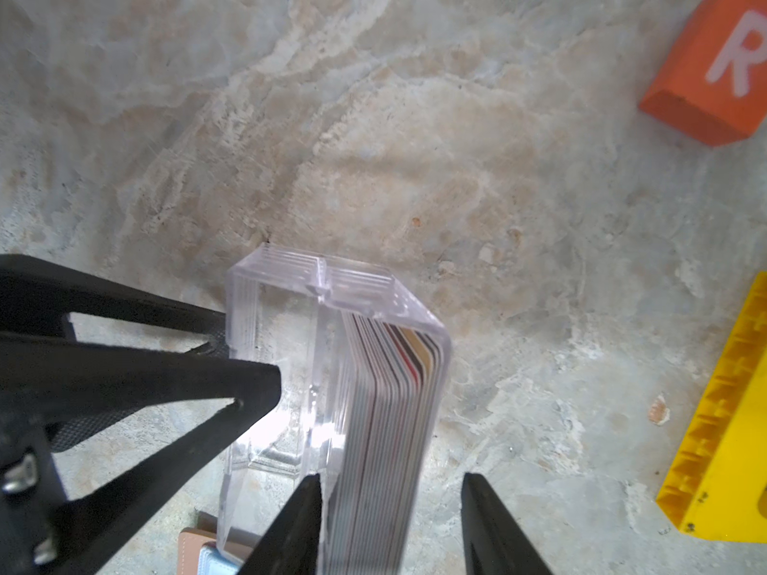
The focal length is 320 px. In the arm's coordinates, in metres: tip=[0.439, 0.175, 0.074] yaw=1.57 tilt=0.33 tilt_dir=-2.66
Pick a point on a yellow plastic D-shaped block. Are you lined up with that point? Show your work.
Yellow plastic D-shaped block: at (763, 420)
Spot straight below the gripper: (387, 494)
Gap right in the image ≈ 0.127 m
Gap up in the image ≈ 0.012 m
Image right, in the arm's axes = (cos(yaw), sin(yaw)) = (cos(1.57), sin(1.57)) = (0.001, 1.000)
Image up, in the arm's axes = (-sin(yaw), cos(yaw)) = (-1.000, 0.001)
Move = gap right × image right + gap up × image up = 0.127 × (0.001, 1.000) + 0.012 × (-1.000, 0.001) = (-0.012, 0.127) m
New position = tip + move = (0.439, 0.175) + (-0.012, 0.127) = (0.427, 0.302) m
Distance to move = √((-0.012)² + 0.127²) = 0.128 m
Lined up (within 0.02 m)? 0.128 ≥ 0.02, so no
